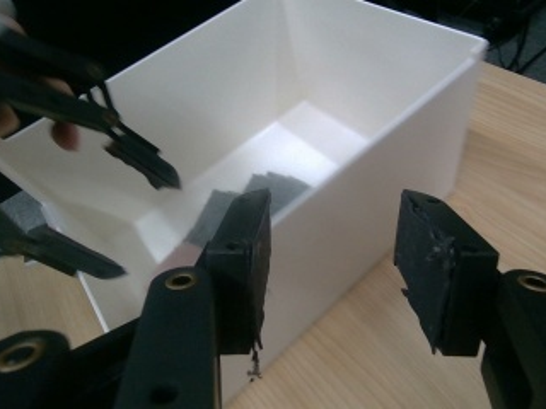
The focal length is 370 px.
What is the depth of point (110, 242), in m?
0.365
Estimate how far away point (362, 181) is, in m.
0.214
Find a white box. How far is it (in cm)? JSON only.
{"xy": [313, 89], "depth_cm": 41.1}
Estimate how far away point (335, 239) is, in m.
0.233
